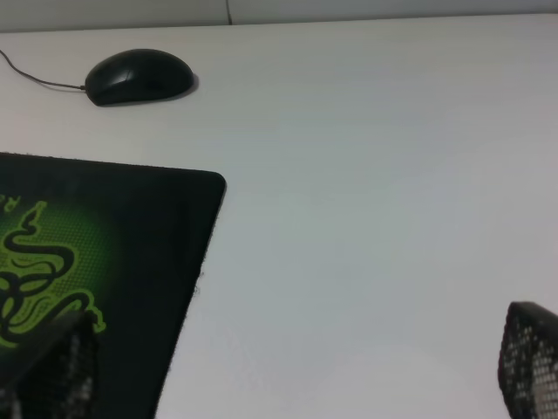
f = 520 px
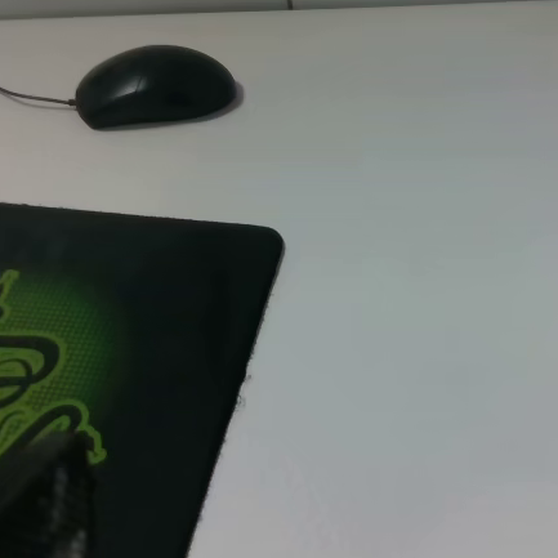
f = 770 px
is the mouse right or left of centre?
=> left
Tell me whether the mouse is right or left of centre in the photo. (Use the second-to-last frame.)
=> left
